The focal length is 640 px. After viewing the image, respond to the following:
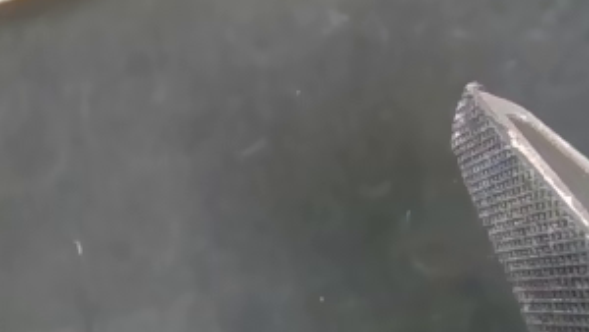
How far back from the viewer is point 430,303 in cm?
33.4

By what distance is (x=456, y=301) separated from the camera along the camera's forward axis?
33.5cm

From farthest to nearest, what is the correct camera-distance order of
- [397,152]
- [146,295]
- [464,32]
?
[464,32]
[397,152]
[146,295]

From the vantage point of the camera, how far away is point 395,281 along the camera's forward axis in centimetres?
33.8

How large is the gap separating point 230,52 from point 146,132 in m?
0.07

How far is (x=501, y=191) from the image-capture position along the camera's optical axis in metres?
0.12

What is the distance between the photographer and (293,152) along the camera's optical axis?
0.37 metres

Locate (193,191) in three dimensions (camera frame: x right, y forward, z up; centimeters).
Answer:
(-5.8, 35.8, -1.4)

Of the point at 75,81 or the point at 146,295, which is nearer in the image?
the point at 146,295

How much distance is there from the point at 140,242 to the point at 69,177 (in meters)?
0.06

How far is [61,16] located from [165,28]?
0.08m

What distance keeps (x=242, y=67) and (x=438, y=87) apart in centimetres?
11.3

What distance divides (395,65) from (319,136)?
6.4 centimetres

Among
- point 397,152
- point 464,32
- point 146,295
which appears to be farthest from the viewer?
point 464,32

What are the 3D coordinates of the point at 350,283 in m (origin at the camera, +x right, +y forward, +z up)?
(0.027, 0.338, -0.060)

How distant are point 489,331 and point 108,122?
23.4 centimetres

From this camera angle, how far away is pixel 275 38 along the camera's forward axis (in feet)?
1.30

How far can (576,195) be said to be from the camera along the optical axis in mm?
105

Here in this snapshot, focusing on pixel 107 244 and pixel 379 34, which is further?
pixel 379 34

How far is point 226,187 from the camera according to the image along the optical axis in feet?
1.18

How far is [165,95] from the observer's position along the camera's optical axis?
0.38 m

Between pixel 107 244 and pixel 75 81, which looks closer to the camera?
pixel 107 244

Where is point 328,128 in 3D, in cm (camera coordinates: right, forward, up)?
(1.8, 37.3, 2.2)
